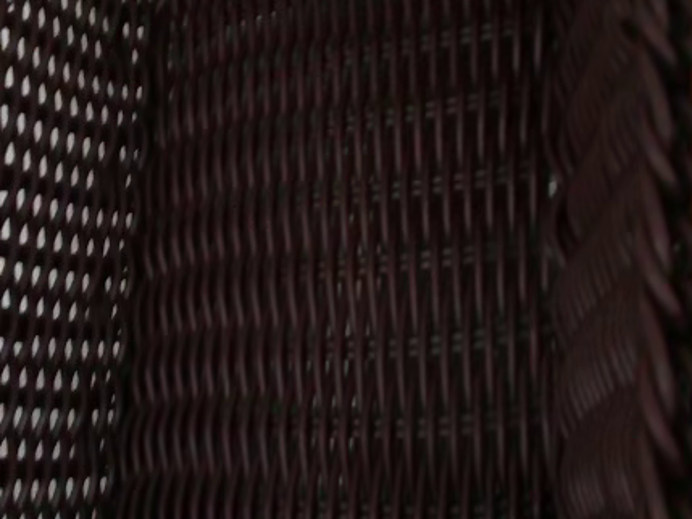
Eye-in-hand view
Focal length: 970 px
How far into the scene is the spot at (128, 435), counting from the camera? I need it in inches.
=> 12.7 inches
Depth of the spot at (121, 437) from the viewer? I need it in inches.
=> 12.7 inches
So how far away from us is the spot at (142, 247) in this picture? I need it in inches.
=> 13.2 inches
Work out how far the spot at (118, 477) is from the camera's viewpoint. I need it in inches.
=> 12.6 inches
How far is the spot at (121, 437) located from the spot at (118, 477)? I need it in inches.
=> 0.5 inches
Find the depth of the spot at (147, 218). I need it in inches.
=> 13.3 inches
